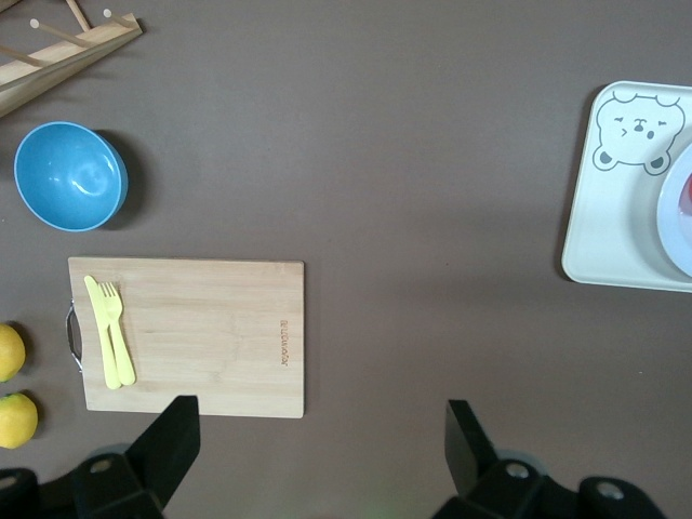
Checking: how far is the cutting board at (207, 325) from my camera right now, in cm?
About 59.9 cm.

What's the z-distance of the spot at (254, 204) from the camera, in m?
0.575 m from the camera.

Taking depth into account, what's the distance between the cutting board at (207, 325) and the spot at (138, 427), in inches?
About 8.4 in.

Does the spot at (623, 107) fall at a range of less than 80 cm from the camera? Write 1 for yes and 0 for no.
1

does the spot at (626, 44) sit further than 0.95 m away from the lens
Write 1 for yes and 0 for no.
0

